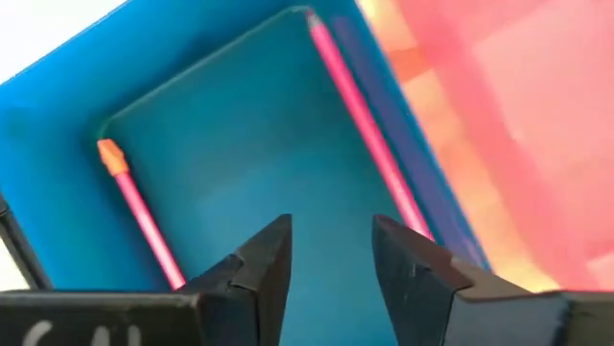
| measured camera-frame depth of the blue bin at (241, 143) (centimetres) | 20 |
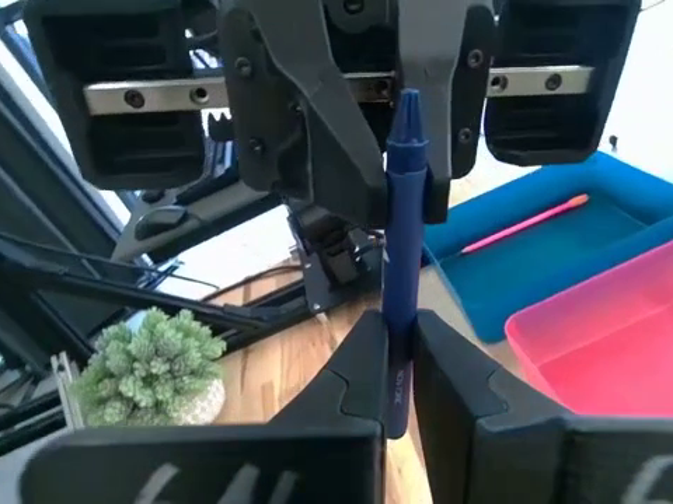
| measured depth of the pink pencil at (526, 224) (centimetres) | 60 |
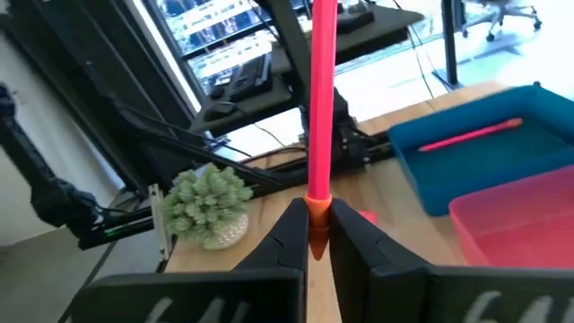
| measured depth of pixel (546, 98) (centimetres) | 48 |
